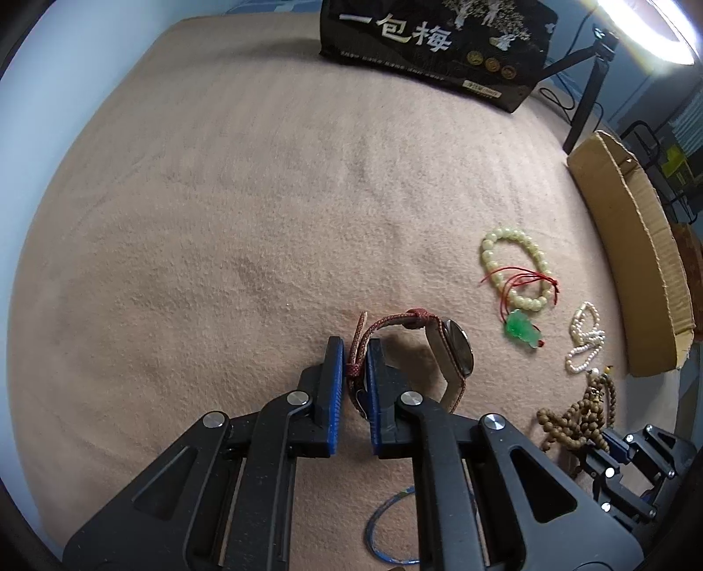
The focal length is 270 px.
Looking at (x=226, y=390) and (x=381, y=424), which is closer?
(x=381, y=424)

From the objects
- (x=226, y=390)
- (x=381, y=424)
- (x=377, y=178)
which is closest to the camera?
(x=381, y=424)

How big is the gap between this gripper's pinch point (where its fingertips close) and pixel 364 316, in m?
0.017

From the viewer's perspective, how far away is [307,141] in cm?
17.1

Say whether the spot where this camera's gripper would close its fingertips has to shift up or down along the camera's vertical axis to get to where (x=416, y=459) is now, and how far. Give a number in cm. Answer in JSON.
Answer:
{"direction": "down", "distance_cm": 1.7}

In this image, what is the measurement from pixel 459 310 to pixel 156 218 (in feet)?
0.647

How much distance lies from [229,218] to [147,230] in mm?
60

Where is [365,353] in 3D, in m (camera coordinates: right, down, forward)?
(0.006, 0.032, 0.110)

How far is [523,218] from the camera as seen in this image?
0.180 metres

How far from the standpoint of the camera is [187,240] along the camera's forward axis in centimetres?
13.8

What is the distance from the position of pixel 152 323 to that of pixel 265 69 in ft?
0.809

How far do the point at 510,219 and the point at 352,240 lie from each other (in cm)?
12.4

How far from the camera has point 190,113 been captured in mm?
170

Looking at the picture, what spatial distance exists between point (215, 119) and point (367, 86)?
13.8 centimetres

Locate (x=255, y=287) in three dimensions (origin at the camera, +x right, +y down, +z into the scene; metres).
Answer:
(-0.051, 0.005, 0.137)

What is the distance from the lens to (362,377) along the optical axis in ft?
0.353

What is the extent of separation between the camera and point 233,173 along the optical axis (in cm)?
15.6

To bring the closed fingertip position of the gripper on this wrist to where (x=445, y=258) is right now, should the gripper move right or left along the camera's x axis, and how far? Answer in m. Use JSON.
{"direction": "right", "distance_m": 0.056}

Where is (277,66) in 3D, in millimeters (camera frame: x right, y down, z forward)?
(-75, -212, 203)

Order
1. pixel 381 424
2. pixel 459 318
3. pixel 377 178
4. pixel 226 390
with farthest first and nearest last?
1. pixel 377 178
2. pixel 459 318
3. pixel 226 390
4. pixel 381 424

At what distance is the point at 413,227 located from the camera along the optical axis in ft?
0.526

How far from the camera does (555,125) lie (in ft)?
0.851

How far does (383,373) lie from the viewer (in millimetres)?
91

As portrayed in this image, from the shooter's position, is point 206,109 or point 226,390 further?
point 206,109

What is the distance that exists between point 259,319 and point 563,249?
0.234 metres

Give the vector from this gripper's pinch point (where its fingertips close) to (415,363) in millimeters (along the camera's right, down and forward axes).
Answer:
(34, 11, 5)
